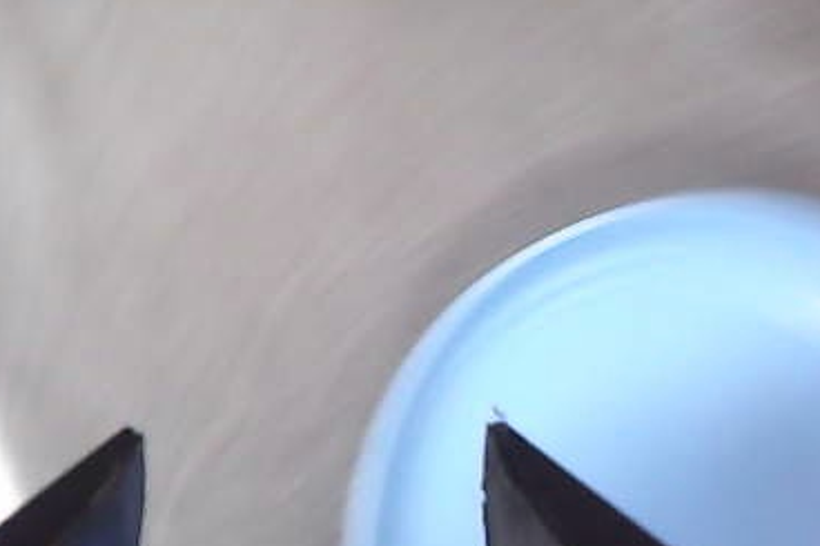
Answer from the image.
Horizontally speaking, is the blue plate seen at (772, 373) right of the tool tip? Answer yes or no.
Yes
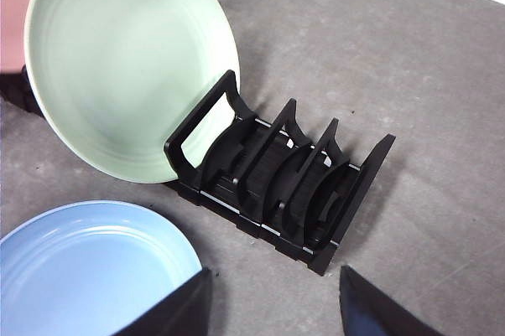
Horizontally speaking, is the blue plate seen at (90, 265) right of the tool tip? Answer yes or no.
No
